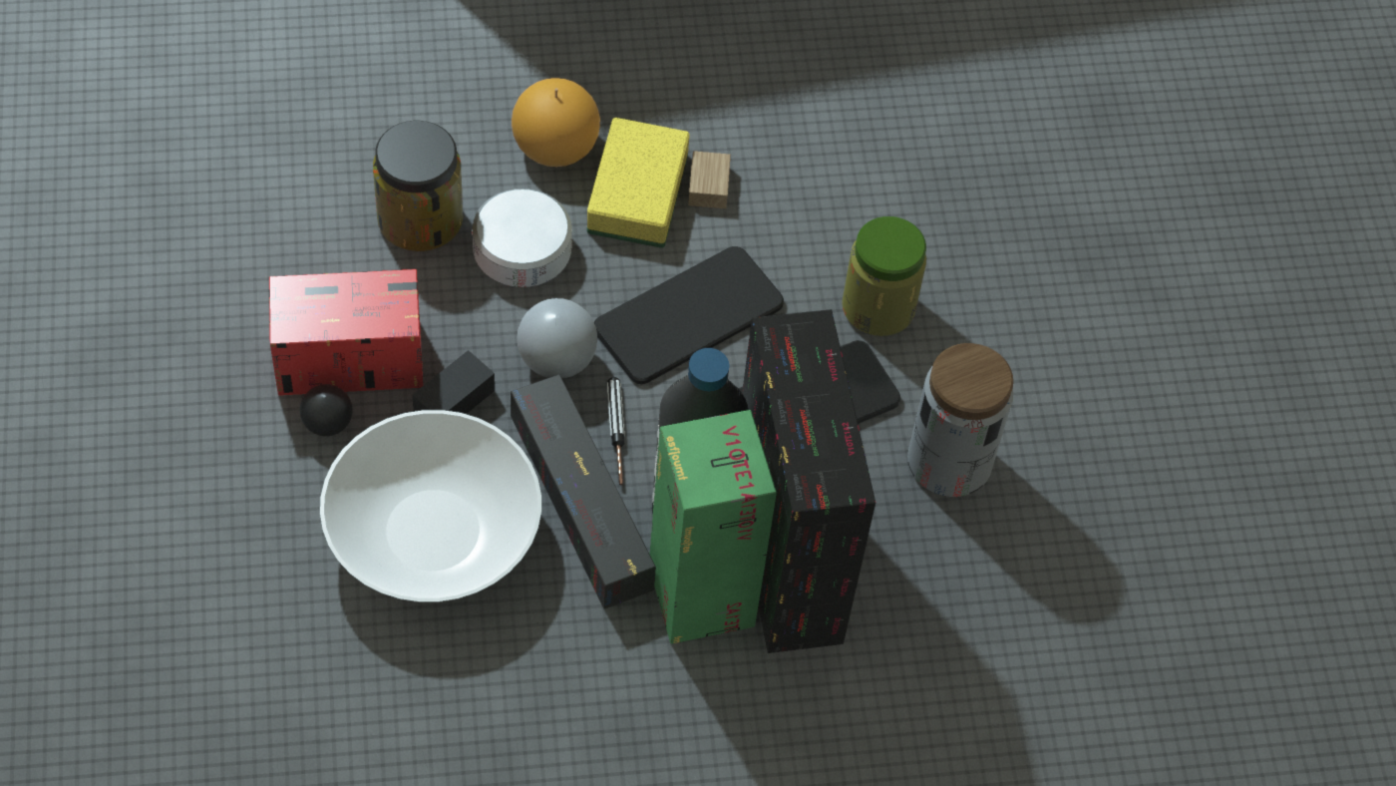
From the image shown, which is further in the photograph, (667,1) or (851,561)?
(667,1)

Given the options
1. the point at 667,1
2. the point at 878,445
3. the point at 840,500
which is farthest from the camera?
the point at 667,1

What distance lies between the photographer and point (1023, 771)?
6.409 feet

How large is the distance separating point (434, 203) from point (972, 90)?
0.522m

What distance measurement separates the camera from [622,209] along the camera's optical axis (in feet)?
7.142

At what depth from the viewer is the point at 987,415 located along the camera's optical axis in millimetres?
1977

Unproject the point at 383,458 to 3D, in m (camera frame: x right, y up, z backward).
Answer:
(-0.254, -0.053, -2.045)

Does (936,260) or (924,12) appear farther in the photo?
(924,12)

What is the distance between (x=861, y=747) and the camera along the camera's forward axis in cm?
195.7

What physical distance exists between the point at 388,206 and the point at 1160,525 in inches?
27.37

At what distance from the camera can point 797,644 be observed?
6.529 ft

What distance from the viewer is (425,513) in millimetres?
2041

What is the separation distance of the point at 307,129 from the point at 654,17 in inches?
13.34

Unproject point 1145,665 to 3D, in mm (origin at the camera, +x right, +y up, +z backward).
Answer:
(354, -216, -2008)

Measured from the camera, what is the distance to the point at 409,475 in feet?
6.739

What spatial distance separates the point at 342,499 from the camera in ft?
6.617

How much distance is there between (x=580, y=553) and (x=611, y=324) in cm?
22.5
